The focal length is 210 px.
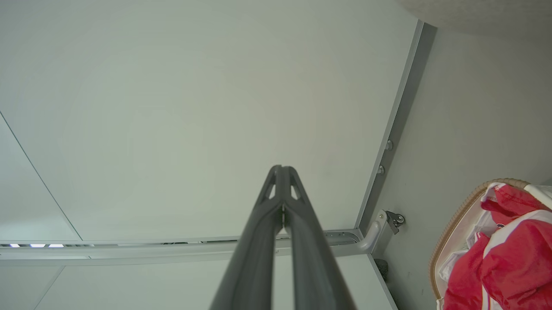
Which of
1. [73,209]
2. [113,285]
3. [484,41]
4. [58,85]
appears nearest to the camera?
[484,41]

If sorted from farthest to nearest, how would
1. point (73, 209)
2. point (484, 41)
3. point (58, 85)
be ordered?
1. point (73, 209)
2. point (58, 85)
3. point (484, 41)

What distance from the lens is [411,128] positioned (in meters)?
0.691

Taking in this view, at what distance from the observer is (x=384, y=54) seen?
1.912 feet

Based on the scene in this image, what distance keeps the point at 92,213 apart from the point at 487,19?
1115 millimetres

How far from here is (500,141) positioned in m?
0.422

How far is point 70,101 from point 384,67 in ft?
2.938

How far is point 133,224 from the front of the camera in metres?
0.811

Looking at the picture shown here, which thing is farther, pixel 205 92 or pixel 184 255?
pixel 184 255

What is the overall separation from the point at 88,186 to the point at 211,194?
414 millimetres

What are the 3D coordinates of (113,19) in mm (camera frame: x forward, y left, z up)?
(489, 392, 327)

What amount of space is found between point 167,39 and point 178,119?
8.34 inches

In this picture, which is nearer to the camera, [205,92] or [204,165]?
[205,92]

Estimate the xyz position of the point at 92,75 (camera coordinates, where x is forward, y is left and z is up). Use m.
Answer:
(0.543, 0.488, 0.210)

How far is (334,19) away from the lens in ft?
1.745

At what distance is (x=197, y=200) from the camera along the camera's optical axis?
0.781 meters

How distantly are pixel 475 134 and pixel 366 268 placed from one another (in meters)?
0.564

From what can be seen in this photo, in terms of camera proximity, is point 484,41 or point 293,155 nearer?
point 484,41

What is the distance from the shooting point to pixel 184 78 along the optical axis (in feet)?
1.886

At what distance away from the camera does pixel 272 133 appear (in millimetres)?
681

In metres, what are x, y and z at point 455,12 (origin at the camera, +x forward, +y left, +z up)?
(0.218, -0.195, 0.154)

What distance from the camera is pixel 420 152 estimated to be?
650 millimetres

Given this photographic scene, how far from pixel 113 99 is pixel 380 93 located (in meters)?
0.775
